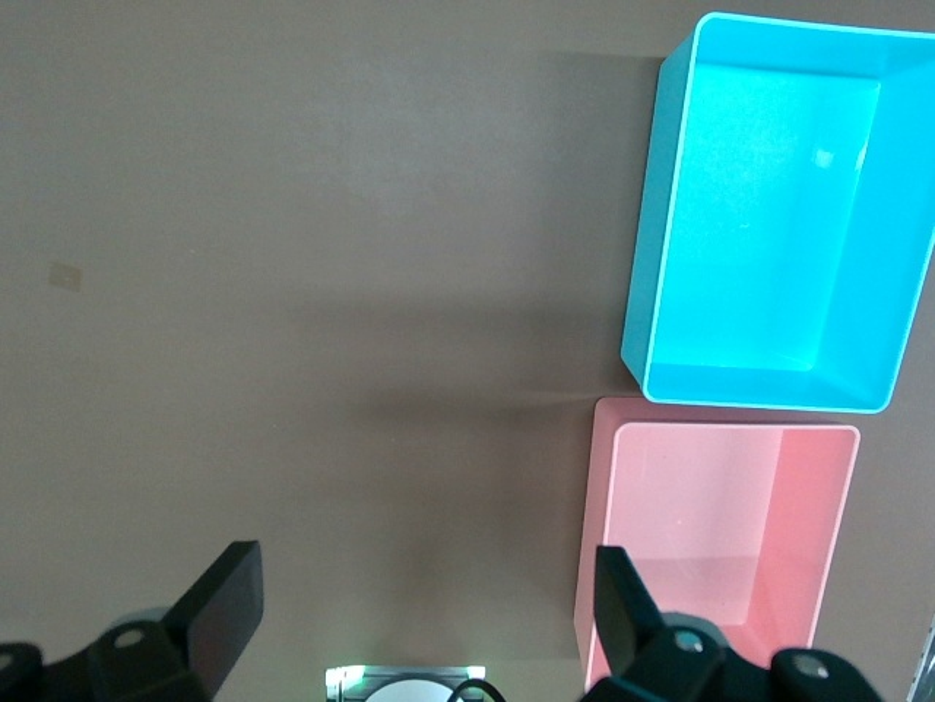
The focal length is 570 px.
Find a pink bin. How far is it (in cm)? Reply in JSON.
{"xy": [723, 549], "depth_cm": 67.3}
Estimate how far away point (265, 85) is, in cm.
52.2
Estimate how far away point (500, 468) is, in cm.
63.2
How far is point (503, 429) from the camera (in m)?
0.620
